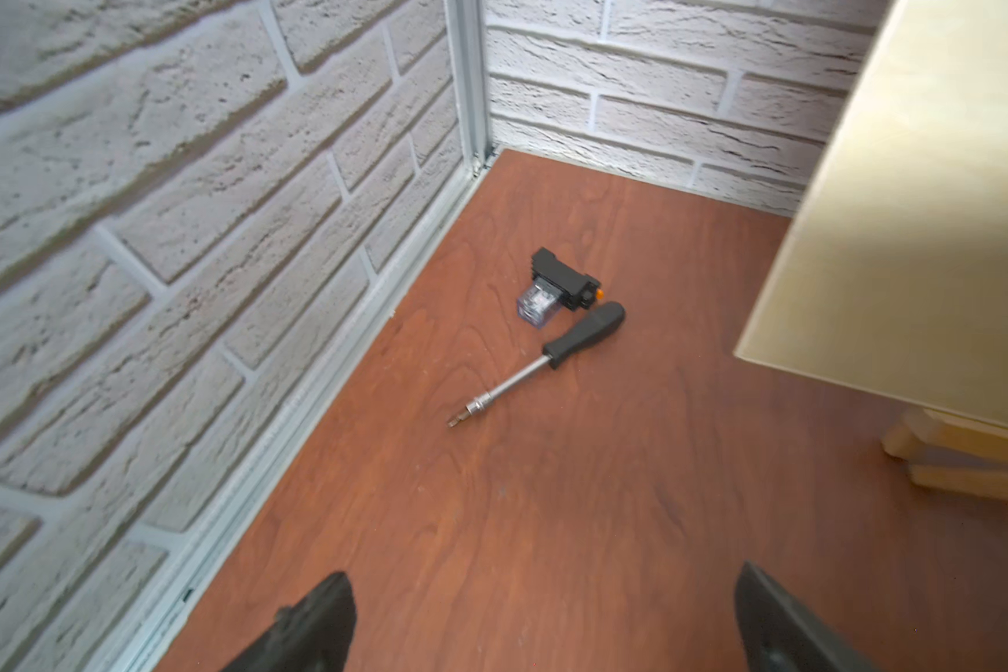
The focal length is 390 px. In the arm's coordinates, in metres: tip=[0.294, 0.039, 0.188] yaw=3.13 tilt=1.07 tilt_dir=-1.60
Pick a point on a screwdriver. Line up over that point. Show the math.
Screwdriver: pixel (542, 362)
Spot straight below the gripper: (537, 617)
Offset right in the image ≈ 0.002 m
Offset up in the image ≈ 0.177 m
Image right, in the arm's axes = (cos(yaw), sin(yaw)) = (cos(3.13), sin(3.13)) = (-1.000, 0.012)
Image up, in the arm's axes = (-sin(yaw), cos(yaw)) = (-0.012, -1.000)
Move = offset right × image right + offset up × image up = 0.002 × (-1.000, 0.012) + 0.177 × (-0.012, -1.000) = (-0.004, -0.177) m
Goal = tip + move = (0.294, 0.039) + (-0.004, -0.177) = (0.290, -0.138) m
Length of the move = √((-0.004)² + (-0.177)²) = 0.177 m
Lined up before moving (within 0.02 m)? 0.177 ≥ 0.02, so no
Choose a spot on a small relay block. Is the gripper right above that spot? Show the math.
Small relay block: pixel (557, 289)
Spot straight below the gripper: (537, 617)
Offset right in the image ≈ 0.016 m
Offset up in the image ≈ 0.251 m
Image right, in the arm's axes = (cos(yaw), sin(yaw)) = (cos(3.13), sin(3.13)) = (-1.000, 0.012)
Image up, in the arm's axes = (-sin(yaw), cos(yaw)) = (-0.012, -1.000)
Move = offset right × image right + offset up × image up = 0.016 × (-1.000, 0.012) + 0.251 × (-0.012, -1.000) = (-0.019, -0.251) m
Goal = tip + move = (0.294, 0.039) + (-0.019, -0.251) = (0.275, -0.212) m
Length of the move = √((-0.019)² + (-0.251)²) = 0.252 m
Lined up (within 0.02 m)? 0.252 ≥ 0.02, so no
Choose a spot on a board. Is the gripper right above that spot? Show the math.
Board: pixel (963, 210)
Spot straight below the gripper: (537, 617)
Offset right in the image ≈ 0.224 m
Offset up in the image ≈ 0.166 m
Image right, in the arm's axes = (cos(yaw), sin(yaw)) = (cos(3.13), sin(3.13)) = (-1.000, 0.012)
Image up, in the arm's axes = (-sin(yaw), cos(yaw)) = (-0.012, -1.000)
Move = offset right × image right + offset up × image up = 0.224 × (-1.000, 0.012) + 0.166 × (-0.012, -1.000) = (-0.226, -0.163) m
Goal = tip + move = (0.294, 0.039) + (-0.226, -0.163) = (0.068, -0.124) m
Length of the move = √((-0.226)² + (-0.163)²) = 0.279 m
Lined up (within 0.02 m)? 0.279 ≥ 0.02, so no
